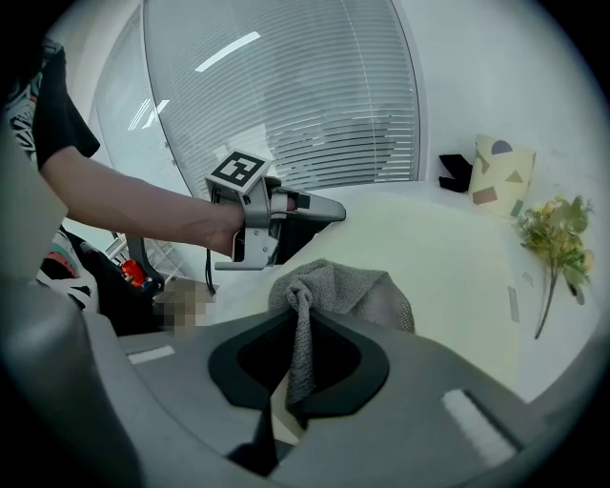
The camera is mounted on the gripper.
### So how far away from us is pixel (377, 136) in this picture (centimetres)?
I'd estimate 40.5 cm.

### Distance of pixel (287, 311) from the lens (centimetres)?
It's 9.6 cm away.

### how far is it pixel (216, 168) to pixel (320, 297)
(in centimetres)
Looks like 20.0 cm.

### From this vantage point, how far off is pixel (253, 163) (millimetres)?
The camera is 173 mm from pixel (253, 163).

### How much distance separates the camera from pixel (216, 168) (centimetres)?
It's 16.4 cm away.

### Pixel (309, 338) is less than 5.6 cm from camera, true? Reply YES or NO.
NO.

